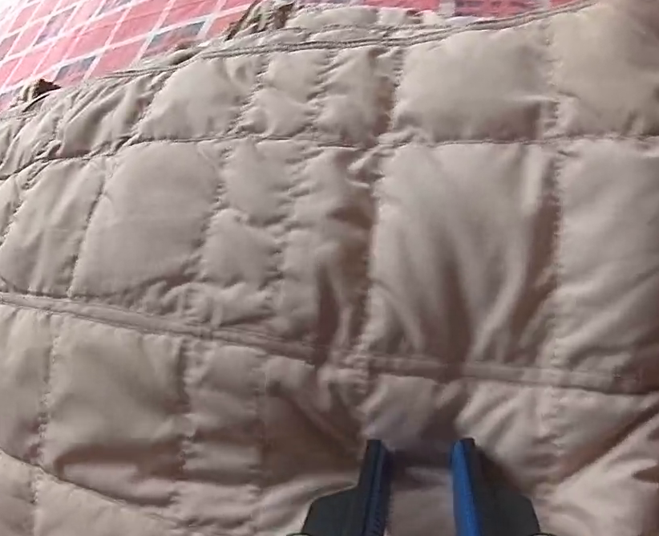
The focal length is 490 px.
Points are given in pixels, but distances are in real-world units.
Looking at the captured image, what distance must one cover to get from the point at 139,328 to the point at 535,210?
120mm

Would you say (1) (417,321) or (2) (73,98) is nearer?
(1) (417,321)

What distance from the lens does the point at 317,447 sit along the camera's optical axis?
129mm

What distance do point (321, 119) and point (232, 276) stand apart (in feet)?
0.192

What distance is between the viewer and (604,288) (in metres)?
0.113

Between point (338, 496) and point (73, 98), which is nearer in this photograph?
point (338, 496)

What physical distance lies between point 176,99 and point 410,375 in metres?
0.138

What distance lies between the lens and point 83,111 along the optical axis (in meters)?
0.201

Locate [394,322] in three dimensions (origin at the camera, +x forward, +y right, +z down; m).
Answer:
(0.131, 0.018, 0.014)

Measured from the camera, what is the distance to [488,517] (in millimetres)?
82

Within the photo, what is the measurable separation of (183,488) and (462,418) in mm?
83

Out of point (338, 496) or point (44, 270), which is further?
point (44, 270)

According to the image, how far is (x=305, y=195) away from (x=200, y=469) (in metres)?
0.086

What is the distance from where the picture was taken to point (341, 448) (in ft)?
0.421

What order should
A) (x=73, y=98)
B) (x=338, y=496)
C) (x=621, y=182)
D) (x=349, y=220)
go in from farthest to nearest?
1. (x=73, y=98)
2. (x=349, y=220)
3. (x=621, y=182)
4. (x=338, y=496)

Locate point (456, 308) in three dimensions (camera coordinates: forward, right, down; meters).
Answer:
(0.128, 0.034, 0.011)

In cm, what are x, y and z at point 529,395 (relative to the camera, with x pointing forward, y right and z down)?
(11.7, 5.1, 3.3)

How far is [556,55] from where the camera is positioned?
0.133m

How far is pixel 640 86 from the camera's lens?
0.114 metres

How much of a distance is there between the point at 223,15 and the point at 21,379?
0.785ft

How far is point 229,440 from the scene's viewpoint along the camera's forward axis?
0.432 ft

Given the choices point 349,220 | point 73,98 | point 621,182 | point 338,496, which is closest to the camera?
point 338,496

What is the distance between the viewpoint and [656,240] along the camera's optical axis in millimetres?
108
